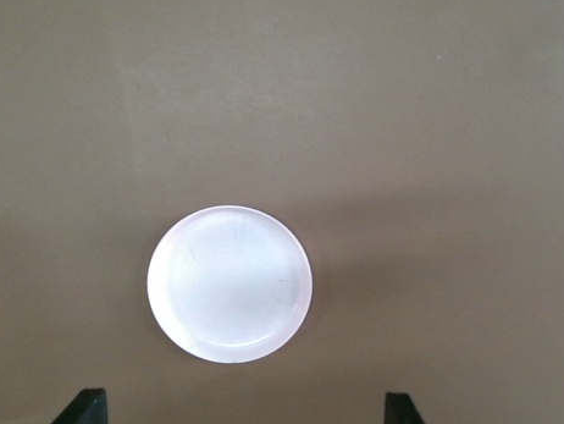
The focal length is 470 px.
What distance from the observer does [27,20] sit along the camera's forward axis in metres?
0.51

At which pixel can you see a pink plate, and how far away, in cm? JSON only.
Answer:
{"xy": [230, 281], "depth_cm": 54.7}

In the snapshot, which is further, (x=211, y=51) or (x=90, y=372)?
(x=90, y=372)

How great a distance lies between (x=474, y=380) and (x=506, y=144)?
28.8 centimetres

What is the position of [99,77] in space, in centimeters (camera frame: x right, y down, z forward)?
(-19.8, -14.5, 51.6)

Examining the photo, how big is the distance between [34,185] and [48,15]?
0.598 feet

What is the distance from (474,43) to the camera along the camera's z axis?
522 millimetres

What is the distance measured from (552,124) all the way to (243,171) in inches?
13.93

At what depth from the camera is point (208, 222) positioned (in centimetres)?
53.5

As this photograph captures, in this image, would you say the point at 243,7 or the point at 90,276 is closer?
the point at 243,7

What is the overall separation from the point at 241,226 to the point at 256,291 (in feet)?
0.26

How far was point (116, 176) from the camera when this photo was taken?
0.53 meters

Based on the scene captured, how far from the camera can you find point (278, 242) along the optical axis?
538 mm

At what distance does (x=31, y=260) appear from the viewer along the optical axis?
1.771ft

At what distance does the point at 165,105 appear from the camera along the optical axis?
52.1 centimetres

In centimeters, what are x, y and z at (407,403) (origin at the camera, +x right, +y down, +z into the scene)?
(3.7, 5.7, 13.7)

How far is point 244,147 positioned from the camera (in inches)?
20.85
